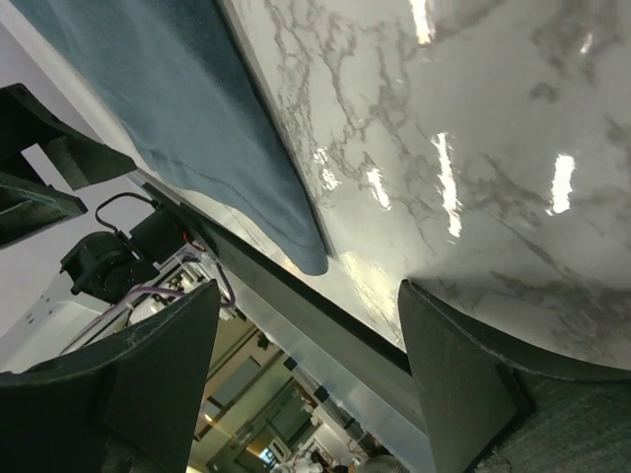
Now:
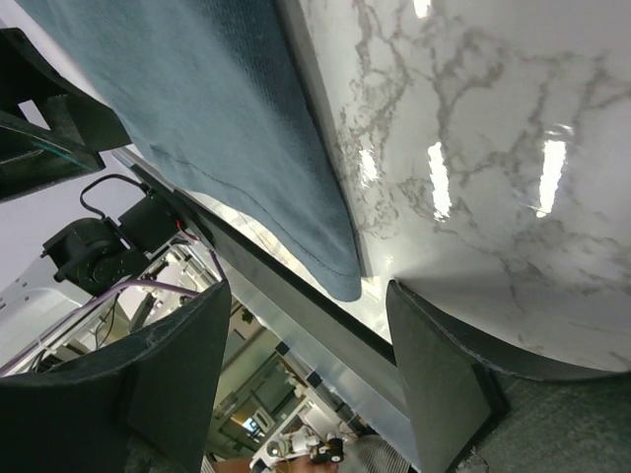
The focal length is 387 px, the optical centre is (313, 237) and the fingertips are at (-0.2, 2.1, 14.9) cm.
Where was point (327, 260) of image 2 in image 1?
[292, 234]
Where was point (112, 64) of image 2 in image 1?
[113, 76]
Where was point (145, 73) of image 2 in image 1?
[140, 83]
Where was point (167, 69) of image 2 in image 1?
[156, 77]
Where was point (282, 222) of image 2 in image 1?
[257, 207]
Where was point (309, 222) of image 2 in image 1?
[276, 201]
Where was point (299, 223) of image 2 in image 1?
[269, 204]
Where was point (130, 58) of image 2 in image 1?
[127, 70]
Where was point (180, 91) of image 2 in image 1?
[169, 96]
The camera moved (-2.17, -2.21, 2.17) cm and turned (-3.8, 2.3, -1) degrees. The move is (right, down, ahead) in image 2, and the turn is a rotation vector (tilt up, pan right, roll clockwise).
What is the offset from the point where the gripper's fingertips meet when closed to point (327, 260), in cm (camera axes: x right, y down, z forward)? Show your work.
Match in image 1: (292, 234)
Lens distortion: small
With the camera's turn undone = (292, 234) rotated by (3.8, -2.3, 1) degrees = (277, 208)
Shift in y = 208 - 260 = -52 px
Pixels from centre = 208 - 237 = -29 px
Depth = (focal length * move down - pixels from centre * move ahead) / shift = (387 * (-2.21) - (-29) * 2.17) / (-52) = (-855.27 - (-62.93)) / (-52) = -792.34 / (-52) = 15.2 cm
Right of the camera = (x - centre x) * depth / focal length = (327 - 313) * 15.2 / 387 = 0.5 cm
Down from the camera = (y - centre y) * depth / focal length = (260 - 237) * 15.2 / 387 = 0.9 cm
Offset = (right, down, depth) - fingertips = (0.5, 0.9, 15.2) - (-0.2, 2.1, 14.9) = (0.7, -1.2, 0.3) cm
Between the fingers? maybe
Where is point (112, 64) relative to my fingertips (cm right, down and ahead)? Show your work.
Match in image 1: (113, 76)
Lens distortion: small
With the camera's turn undone = (113, 76) rotated by (3.8, -2.3, 1) degrees = (89, 37)
Shift in y = 37 - 64 = -27 px
Pixels from centre = 37 - 237 = -200 px
Depth = (focal length * move down - pixels from centre * move ahead) / shift = (387 * (-2.21) - (-200) * 2.17) / (-27) = (-855.27 - (-434)) / (-27) = -421.27 / (-27) = 15.6 cm
Right of the camera ~ -8.2 cm
Down from the camera ~ -7.1 cm
Offset = (right, down, depth) - fingertips = (-8.2, -7.1, 15.6) - (-0.2, 2.1, 14.9) = (-8.0, -9.2, 0.7) cm
Between the fingers? no
